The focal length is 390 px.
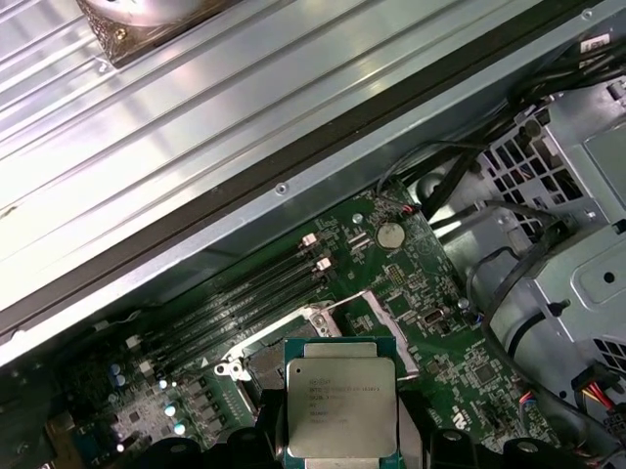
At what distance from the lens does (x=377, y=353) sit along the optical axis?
160mm

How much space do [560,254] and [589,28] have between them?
0.364 ft

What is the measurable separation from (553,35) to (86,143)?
13.13 inches

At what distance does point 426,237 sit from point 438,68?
0.534ft

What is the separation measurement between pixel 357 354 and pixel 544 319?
0.21 metres

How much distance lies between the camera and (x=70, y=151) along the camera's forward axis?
324mm

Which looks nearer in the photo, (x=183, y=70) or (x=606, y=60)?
(x=606, y=60)

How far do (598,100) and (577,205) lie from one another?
60mm

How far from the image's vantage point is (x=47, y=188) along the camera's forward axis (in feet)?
1.06

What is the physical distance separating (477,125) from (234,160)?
0.628ft

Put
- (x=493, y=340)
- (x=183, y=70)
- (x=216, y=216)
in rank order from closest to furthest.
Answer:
1. (x=216, y=216)
2. (x=493, y=340)
3. (x=183, y=70)

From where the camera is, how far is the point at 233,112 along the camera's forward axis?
32.1cm

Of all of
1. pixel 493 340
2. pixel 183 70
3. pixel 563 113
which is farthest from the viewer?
pixel 183 70

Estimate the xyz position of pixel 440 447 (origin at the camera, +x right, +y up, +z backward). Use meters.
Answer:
(0.035, -0.057, -0.104)

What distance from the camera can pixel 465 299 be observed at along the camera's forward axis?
28.7cm

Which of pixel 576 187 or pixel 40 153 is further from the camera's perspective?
pixel 40 153

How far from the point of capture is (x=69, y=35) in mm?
331

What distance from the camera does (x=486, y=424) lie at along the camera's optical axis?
0.28 m

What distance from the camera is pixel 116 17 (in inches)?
12.48

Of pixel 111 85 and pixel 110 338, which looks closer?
pixel 110 338

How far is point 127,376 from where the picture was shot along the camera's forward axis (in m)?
0.29

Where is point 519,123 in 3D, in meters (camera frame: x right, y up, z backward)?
(0.128, 0.072, -0.236)

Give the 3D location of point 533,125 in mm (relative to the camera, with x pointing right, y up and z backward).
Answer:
(130, 67, -225)
